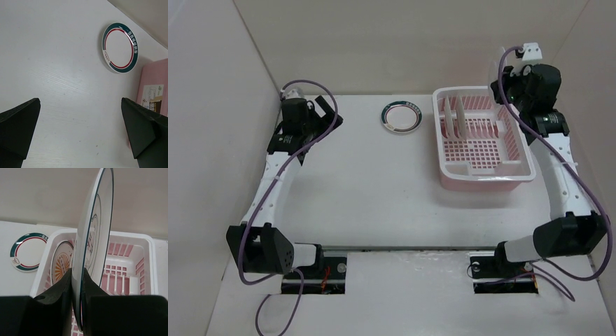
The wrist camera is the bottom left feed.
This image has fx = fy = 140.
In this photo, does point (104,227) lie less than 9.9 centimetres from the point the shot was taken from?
No
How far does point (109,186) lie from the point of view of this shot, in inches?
7.1 inches
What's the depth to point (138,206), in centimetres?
46.3 centimetres
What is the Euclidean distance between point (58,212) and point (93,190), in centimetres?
48.0 centimetres
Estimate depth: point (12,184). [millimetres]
472 millimetres
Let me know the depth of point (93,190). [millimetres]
105 millimetres
